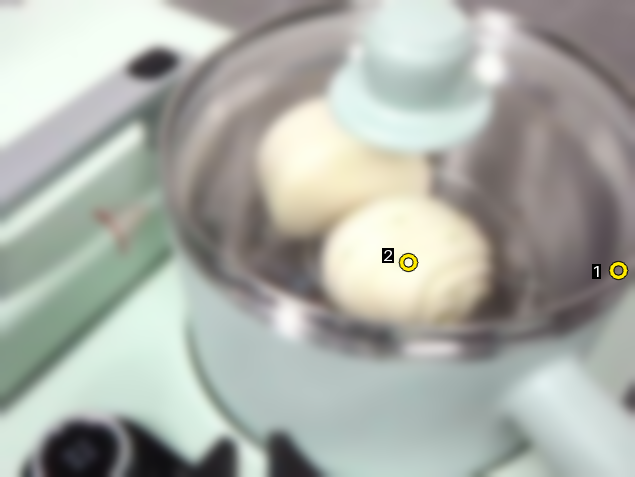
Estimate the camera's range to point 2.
About 24.7 cm from the camera.
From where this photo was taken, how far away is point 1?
Roughly 21.4 cm.
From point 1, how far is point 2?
approx 6.1 cm
